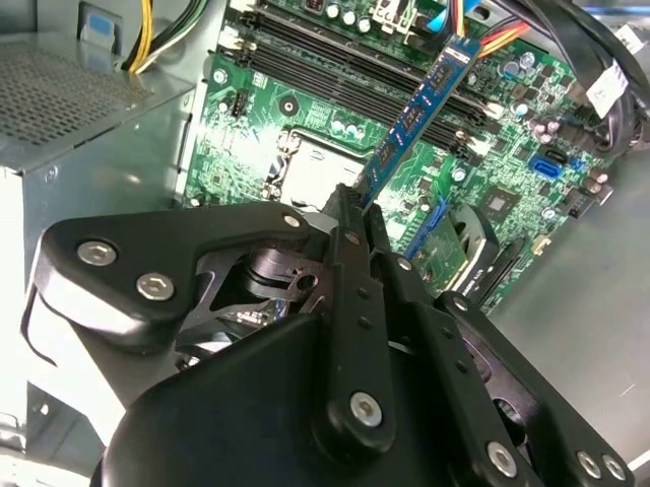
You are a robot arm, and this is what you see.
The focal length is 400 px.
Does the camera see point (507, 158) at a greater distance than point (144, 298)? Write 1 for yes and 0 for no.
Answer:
1
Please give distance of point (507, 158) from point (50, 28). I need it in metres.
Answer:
0.290 m
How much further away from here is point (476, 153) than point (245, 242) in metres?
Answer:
0.129 m
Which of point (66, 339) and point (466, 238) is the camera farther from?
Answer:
Point (466, 238)
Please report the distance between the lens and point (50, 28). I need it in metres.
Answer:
0.241 m
